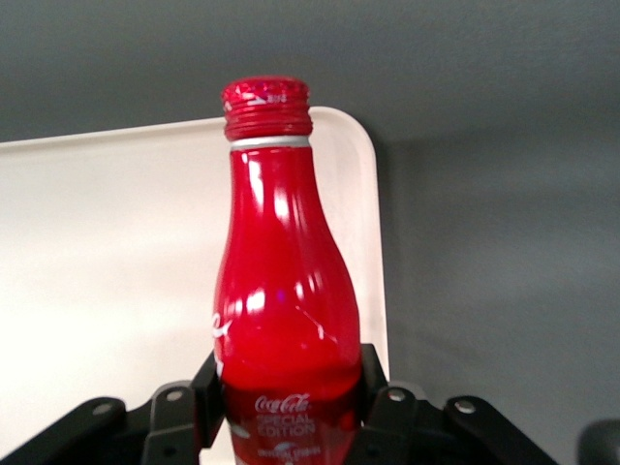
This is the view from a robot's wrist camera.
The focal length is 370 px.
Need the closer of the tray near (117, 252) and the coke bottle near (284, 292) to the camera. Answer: the coke bottle
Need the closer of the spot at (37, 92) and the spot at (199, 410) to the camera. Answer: the spot at (199, 410)
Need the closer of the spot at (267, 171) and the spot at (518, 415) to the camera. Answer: the spot at (267, 171)
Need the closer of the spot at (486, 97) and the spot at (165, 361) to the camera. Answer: the spot at (486, 97)
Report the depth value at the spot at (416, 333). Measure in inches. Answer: 9.6 inches
